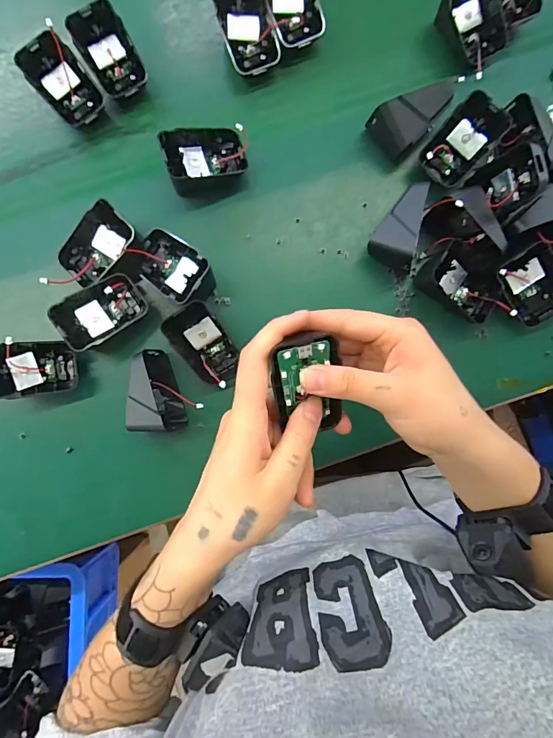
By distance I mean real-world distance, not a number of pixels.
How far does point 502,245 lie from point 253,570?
1.156ft

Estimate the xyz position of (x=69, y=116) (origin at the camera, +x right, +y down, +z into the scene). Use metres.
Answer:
(-0.187, -0.228, 0.369)

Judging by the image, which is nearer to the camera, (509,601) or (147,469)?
(509,601)

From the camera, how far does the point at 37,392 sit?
0.34m

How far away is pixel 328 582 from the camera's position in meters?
0.27

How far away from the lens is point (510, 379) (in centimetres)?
36.6

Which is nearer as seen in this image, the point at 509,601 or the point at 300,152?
the point at 509,601

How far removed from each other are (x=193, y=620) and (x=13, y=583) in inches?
15.91

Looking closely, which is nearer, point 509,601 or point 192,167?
point 509,601

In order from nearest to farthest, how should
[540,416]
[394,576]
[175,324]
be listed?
[394,576], [175,324], [540,416]

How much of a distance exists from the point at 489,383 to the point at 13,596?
638 millimetres

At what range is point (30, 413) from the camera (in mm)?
363

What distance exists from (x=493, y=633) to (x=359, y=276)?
0.27m

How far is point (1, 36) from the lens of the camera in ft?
1.33

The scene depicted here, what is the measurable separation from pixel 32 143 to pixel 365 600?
1.545 ft

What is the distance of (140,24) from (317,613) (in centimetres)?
53.2

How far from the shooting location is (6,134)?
0.38m

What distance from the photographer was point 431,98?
343mm

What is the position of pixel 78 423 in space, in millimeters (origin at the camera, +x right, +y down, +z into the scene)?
(-179, 49, 369)

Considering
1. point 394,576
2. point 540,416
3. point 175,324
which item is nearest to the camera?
point 394,576

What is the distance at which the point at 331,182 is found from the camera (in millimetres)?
375

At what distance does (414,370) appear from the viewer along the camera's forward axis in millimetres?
245

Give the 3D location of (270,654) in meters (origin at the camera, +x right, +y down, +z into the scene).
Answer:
(-0.003, 0.162, 0.229)
